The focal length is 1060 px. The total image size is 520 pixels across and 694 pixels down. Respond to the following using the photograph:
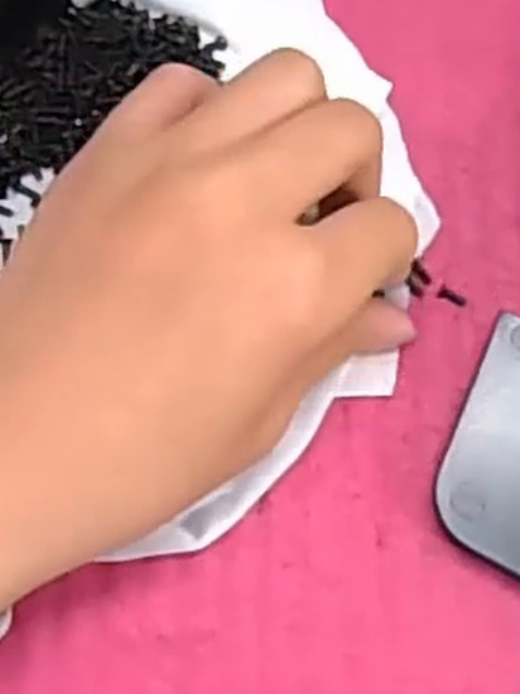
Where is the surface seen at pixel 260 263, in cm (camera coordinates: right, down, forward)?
(0.0, -1.7, 21.2)

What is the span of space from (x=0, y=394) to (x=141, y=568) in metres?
0.073

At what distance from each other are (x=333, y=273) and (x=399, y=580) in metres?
0.093

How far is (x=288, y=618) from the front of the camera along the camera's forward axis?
271 mm

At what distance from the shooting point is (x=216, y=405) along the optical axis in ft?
0.711

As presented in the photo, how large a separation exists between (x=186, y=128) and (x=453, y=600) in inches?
5.29

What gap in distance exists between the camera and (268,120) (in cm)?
23.2

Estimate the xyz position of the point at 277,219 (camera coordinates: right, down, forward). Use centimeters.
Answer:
(0.4, -2.6, 21.7)

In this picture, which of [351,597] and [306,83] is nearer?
[306,83]

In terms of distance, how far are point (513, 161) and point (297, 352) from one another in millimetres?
116

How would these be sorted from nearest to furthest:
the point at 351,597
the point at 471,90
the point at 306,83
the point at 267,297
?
the point at 267,297 < the point at 306,83 < the point at 351,597 < the point at 471,90

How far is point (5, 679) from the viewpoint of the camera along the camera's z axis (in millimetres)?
269

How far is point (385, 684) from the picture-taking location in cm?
26.9

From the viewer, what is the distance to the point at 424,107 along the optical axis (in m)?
0.299

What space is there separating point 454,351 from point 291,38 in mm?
101

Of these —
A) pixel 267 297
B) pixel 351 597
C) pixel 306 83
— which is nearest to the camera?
pixel 267 297

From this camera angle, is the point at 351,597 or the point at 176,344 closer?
the point at 176,344

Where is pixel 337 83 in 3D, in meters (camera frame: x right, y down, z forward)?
(0.022, -0.075, 0.295)

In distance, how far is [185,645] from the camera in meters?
0.270

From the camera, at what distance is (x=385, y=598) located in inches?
10.71

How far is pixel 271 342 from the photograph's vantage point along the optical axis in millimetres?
213

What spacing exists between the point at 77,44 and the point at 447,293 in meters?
0.124

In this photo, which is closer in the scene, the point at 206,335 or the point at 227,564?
the point at 206,335
